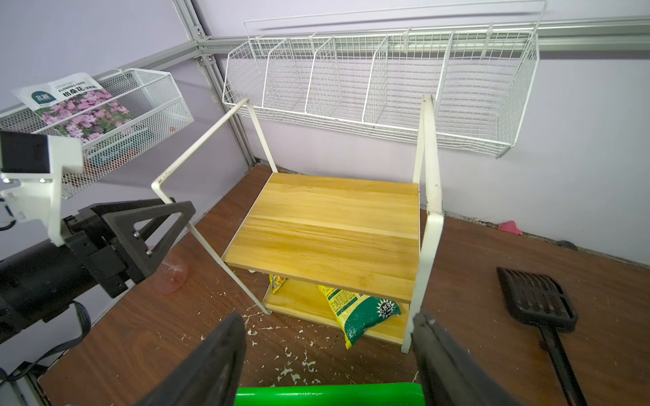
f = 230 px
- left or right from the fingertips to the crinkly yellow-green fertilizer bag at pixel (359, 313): right
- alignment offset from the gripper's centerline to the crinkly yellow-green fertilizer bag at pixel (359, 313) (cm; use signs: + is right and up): (6, -27)
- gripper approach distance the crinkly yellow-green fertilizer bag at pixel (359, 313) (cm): 22
